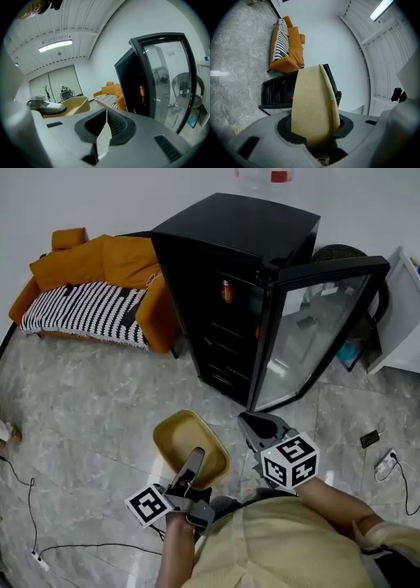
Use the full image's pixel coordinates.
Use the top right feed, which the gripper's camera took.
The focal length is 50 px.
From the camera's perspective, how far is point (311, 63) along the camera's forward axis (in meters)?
1.259

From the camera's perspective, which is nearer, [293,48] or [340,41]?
[293,48]

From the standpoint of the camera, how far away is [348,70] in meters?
1.257

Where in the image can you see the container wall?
[313, 105]

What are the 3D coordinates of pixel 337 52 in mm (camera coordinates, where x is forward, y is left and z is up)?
(1242, -657, 925)

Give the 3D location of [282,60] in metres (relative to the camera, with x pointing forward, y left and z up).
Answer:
(0.630, 0.483, 0.356)

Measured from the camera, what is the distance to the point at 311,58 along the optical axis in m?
1.255

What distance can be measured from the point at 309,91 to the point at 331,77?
17.69 inches

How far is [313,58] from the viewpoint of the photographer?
125.5 cm

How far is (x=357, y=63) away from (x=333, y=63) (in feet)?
2.882

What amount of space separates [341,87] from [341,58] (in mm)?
856

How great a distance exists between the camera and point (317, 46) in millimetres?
1241

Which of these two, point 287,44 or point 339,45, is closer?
point 287,44

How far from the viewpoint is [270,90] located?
671 mm

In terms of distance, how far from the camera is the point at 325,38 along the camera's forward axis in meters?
1.226

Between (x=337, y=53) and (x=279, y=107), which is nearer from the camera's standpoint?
(x=279, y=107)

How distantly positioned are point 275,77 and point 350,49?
82.19 inches

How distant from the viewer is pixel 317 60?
4.117ft
